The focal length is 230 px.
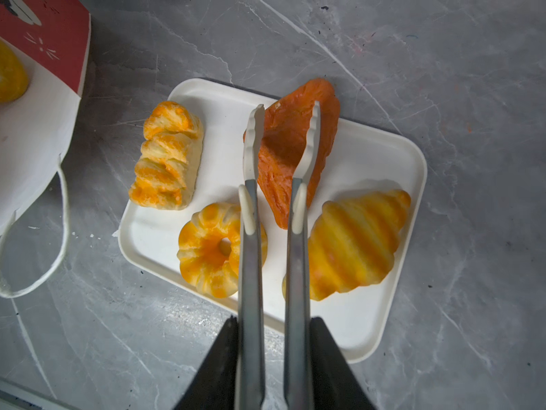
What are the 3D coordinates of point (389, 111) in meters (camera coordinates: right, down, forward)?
(0.131, -0.099, 0.256)

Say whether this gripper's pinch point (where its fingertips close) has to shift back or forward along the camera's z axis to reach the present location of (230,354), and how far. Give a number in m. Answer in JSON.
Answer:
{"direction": "back", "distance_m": 0.020}

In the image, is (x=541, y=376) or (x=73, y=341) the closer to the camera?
(x=541, y=376)

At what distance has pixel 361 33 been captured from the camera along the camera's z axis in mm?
269

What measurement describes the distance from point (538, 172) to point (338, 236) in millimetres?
219

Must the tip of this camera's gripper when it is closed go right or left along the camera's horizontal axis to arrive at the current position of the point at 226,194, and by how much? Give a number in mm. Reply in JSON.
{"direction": "left", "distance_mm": 52}

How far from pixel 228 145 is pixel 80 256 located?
0.757ft

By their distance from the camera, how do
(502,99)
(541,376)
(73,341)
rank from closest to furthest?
1. (541,376)
2. (502,99)
3. (73,341)

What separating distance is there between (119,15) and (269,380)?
483 millimetres

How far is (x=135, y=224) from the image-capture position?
0.282 metres

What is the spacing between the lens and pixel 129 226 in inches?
11.10

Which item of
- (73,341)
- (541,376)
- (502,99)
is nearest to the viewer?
(541,376)

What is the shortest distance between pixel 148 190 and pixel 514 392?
1.290 ft

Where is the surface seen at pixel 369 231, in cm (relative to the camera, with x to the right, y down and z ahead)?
(8.5, 2.1, 20.4)

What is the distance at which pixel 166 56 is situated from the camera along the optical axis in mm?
303

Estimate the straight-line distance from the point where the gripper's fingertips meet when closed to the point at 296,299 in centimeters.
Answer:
2.1

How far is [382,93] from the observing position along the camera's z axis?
259mm

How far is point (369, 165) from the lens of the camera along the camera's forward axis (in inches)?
9.81

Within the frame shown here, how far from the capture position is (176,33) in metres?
0.305

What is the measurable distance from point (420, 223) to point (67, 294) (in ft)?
1.382

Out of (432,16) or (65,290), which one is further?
(65,290)

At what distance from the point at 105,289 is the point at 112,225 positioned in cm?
7.3

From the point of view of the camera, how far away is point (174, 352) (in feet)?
0.863

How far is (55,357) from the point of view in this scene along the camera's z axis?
0.282 m

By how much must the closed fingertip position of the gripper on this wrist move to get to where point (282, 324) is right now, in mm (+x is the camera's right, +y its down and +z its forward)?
(11, 70, 150)

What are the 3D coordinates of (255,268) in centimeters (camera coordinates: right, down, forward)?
(-0.7, 2.3, 9.1)

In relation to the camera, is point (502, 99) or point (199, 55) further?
point (199, 55)
